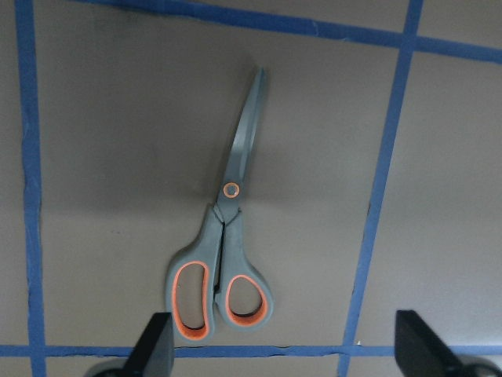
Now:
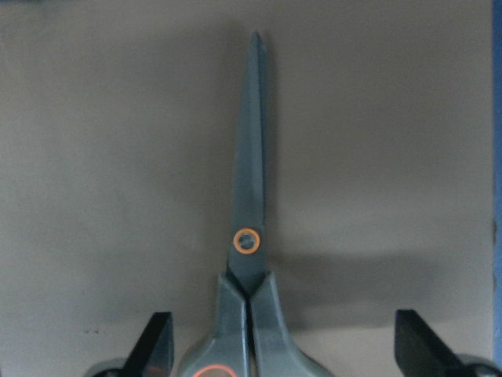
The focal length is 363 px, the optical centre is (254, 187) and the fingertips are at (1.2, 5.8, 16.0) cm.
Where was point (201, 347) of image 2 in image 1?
[190, 249]
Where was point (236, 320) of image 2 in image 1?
[215, 236]
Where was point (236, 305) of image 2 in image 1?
[217, 227]
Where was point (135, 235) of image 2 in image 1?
[159, 174]
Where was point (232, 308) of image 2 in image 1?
[214, 228]
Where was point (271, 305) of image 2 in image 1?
[237, 231]
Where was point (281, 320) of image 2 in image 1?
[242, 241]
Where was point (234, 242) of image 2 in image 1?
[224, 189]
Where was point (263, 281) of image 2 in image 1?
[236, 216]
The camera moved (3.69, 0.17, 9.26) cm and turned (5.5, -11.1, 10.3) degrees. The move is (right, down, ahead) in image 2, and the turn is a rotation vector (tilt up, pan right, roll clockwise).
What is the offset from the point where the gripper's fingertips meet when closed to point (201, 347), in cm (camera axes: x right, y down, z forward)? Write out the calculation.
In image 1: (190, 249)
Lens distortion: small
Without the rotation = (190, 249) rotated by (-5.5, 11.1, -10.3) degrees = (275, 289)
Parallax in x = 275 − 201 = 74 px
Pixels from centre = 275 − 254 = 21 px
Depth = (focal length × move right − pixels from centre × move ahead) / parallax = (363 × 3.69 − 21 × 9.26) / 74 = (1339.47 − 194.46) / 74 = 1145.01 / 74 = 15.5 cm
Right of the camera = (x − centre x) × depth / focal length = (201 − 254) × 15.5 / 363 = -2.3 cm
Down from the camera = (y − centre y) × depth / focal length = (347 − 187) × 15.5 / 363 = 6.8 cm
Offset = (right, down, depth) − fingertips = (-2.3, 6.8, 15.5) − (1.2, 5.8, 16.0) = (-3.5, 1.0, -0.5) cm
Would the fingertips close on that exact spot? maybe
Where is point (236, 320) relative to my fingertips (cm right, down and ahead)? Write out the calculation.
In image 1: (215, 236)
Lens distortion: small
Without the rotation = (215, 236) rotated by (-5.5, 11.1, -10.3) degrees = (298, 272)
Parallax in x = 298 − 236 = 62 px
Pixels from centre = 298 − 254 = 44 px
Depth = (focal length × move right − pixels from centre × move ahead) / parallax = (363 × 3.69 − 44 × 9.26) / 62 = (1339.47 − 407.44) / 62 = 932.03 / 62 = 15.0 cm
Right of the camera = (x − centre x) × depth / focal length = (236 − 254) × 15.0 / 363 = -0.7 cm
Down from the camera = (y − centre y) × depth / focal length = (320 − 187) × 15.0 / 363 = 5.5 cm
Offset = (right, down, depth) − fingertips = (-0.7, 5.5, 15.0) − (1.2, 5.8, 16.0) = (-1.9, -0.3, -1.0) cm
Would the fingertips close on that exact spot? yes
